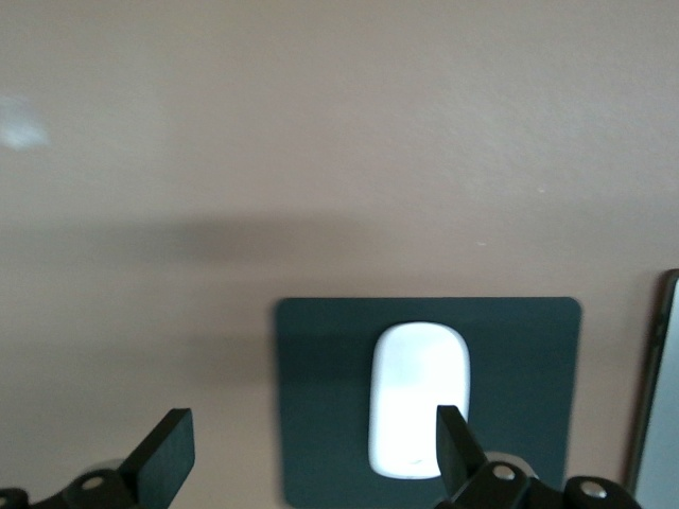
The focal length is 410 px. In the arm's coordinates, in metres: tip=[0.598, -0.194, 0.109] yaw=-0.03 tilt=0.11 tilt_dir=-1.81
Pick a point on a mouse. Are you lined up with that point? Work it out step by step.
Mouse: at (420, 360)
Going straight down, the gripper lands at: (331, 318)
Error right in the picture ~ 0.059 m
Error up in the picture ~ -0.025 m
Picture right, in the arm's axes = (cos(yaw), sin(yaw)) = (cos(-0.03), sin(-0.03)) = (1.000, -0.030)
Picture up, in the arm's axes = (-sin(yaw), cos(yaw)) = (0.030, 1.000)
Move = error right * picture right + error up * picture up = 0.059 * (1.000, -0.030) + (-0.025) * (0.030, 1.000) = (0.058, -0.027) m
Target = tip + move = (0.598, -0.194) + (0.058, -0.027) = (0.656, -0.221) m
Distance to move = sqrt(0.058**2 + (-0.027)**2) = 0.064 m
Lined up (within 0.02 m)? 0.064 >= 0.02, so no
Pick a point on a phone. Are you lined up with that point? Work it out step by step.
Phone: at (654, 458)
Going straight down, the gripper lands at: (331, 318)
Error right in the picture ~ 0.224 m
Error up in the picture ~ -0.103 m
Picture right, in the arm's axes = (cos(yaw), sin(yaw)) = (cos(-0.03), sin(-0.03)) = (1.000, -0.030)
Picture up, in the arm's axes = (-sin(yaw), cos(yaw)) = (0.030, 1.000)
Move = error right * picture right + error up * picture up = 0.224 * (1.000, -0.030) + (-0.103) * (0.030, 1.000) = (0.221, -0.110) m
Target = tip + move = (0.598, -0.194) + (0.221, -0.110) = (0.819, -0.304) m
Distance to move = sqrt(0.221**2 + (-0.110)**2) = 0.247 m
Lined up (within 0.02 m)? 0.247 >= 0.02, so no
